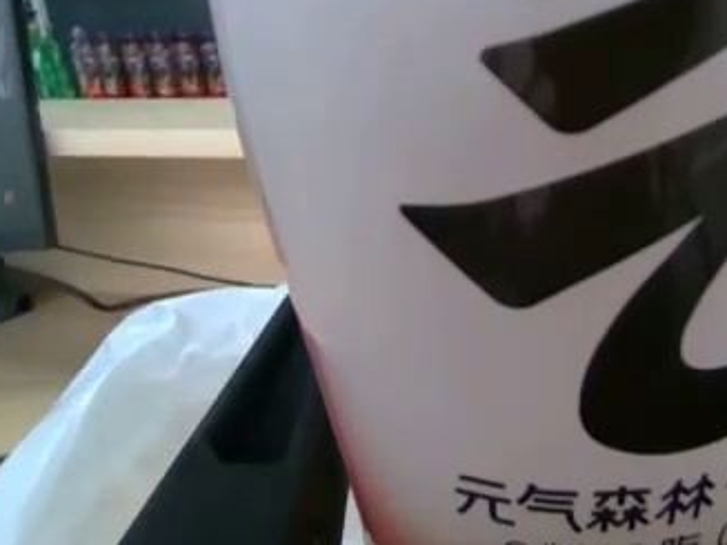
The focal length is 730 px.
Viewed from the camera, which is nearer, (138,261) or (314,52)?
(314,52)

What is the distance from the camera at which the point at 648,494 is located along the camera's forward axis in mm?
65

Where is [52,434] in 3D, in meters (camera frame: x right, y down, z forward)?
(-0.108, 0.058, 0.282)

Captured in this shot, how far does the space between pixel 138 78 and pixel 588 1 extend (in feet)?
6.644

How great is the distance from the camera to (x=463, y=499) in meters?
0.071

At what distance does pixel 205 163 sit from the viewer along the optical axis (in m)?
0.611

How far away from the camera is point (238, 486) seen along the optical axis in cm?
7.9

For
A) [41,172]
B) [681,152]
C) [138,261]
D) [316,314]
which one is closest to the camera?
[681,152]

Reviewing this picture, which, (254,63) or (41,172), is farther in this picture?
(41,172)

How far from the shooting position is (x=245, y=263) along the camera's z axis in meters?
0.644

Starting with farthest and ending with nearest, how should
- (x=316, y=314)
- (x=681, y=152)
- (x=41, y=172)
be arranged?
1. (x=41, y=172)
2. (x=316, y=314)
3. (x=681, y=152)

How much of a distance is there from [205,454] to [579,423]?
0.042 metres

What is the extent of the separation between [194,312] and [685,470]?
0.294 metres

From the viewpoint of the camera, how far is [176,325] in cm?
33.0

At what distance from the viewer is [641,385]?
0.059 metres

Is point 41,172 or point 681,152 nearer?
point 681,152

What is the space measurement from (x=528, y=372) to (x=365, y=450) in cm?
2.4

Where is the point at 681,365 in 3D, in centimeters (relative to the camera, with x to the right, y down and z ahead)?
(2.6, 0.8, 5.7)

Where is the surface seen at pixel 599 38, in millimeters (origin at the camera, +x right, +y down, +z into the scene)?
(15, -15, 45)

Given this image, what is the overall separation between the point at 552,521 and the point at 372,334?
0.084 ft

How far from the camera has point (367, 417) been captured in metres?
0.073

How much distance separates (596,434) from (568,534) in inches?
0.53

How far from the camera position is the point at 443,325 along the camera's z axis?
0.060 meters
